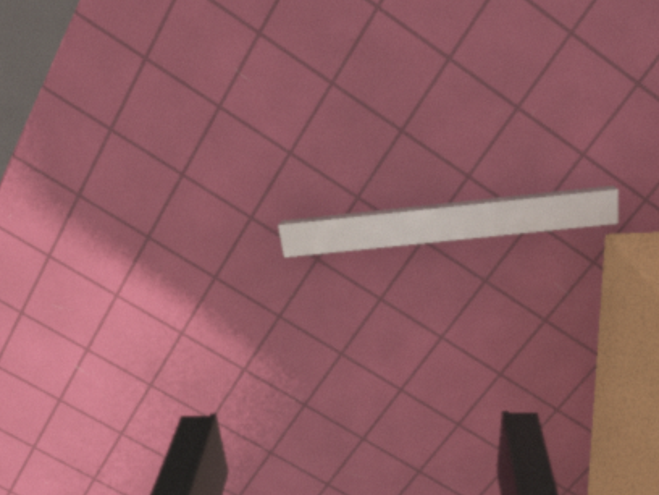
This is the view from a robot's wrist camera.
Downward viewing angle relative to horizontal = 70 degrees
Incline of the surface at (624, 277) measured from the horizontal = 90 degrees
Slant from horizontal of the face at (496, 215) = 0 degrees
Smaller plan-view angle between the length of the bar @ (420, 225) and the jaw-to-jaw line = 6 degrees
